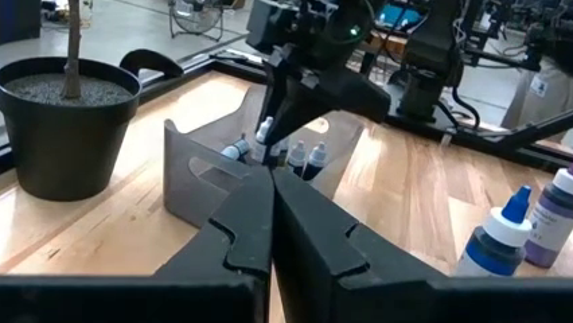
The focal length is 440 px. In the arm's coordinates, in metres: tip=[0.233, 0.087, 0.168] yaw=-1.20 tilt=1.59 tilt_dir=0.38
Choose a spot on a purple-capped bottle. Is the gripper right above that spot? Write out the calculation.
Purple-capped bottle: at (560, 206)
Going straight down, the gripper lands: below the picture
Error right in the picture ≈ 0.319 m
Error up in the picture ≈ 0.262 m
Picture right, in the arm's axes = (cos(yaw), sin(yaw)) = (cos(-1.20), sin(-1.20)) = (0.362, -0.932)
Picture up, in the arm's axes = (-sin(yaw), cos(yaw)) = (0.932, 0.362)
Move = error right × picture right + error up × picture up = 0.319 × (0.362, -0.932) + 0.262 × (0.932, 0.362) = (0.360, -0.202) m
New position = tip + move = (0.233, 0.087) + (0.360, -0.202) = (0.593, -0.115) m
Distance to move = √(0.360² + (-0.202)²) = 0.413 m
Lined up (within 0.02 m)? 0.413 ≥ 0.02, so no
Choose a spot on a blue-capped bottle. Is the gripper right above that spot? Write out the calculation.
Blue-capped bottle: at (494, 253)
Going straight down, the gripper lands: below the picture
Error right in the picture ≈ 0.193 m
Error up in the picture ≈ 0.161 m
Picture right, in the arm's axes = (cos(yaw), sin(yaw)) = (cos(-1.20), sin(-1.20)) = (0.362, -0.932)
Picture up, in the arm's axes = (-sin(yaw), cos(yaw)) = (0.932, 0.362)
Move = error right × picture right + error up × picture up = 0.193 × (0.362, -0.932) + 0.161 × (0.932, 0.362) = (0.220, -0.122) m
New position = tip + move = (0.233, 0.087) + (0.220, -0.122) = (0.453, -0.035) m
Distance to move = √(0.220² + (-0.122)²) = 0.252 m
Lined up (within 0.02 m)? 0.252 ≥ 0.02, so no
